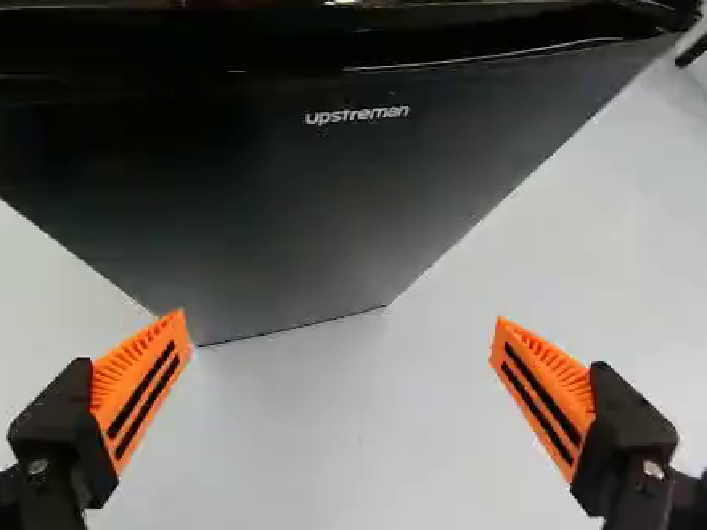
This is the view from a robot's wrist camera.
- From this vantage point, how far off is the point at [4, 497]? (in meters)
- Roughly 0.107 m
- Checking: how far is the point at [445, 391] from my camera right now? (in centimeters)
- Roughly 95.2 cm
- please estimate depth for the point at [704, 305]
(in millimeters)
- Roughly 1181 mm
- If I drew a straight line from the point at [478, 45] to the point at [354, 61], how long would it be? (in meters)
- Roughly 0.082 m
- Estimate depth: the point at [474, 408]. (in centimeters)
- Roughly 95.0 cm
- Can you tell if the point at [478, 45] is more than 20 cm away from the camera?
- Yes
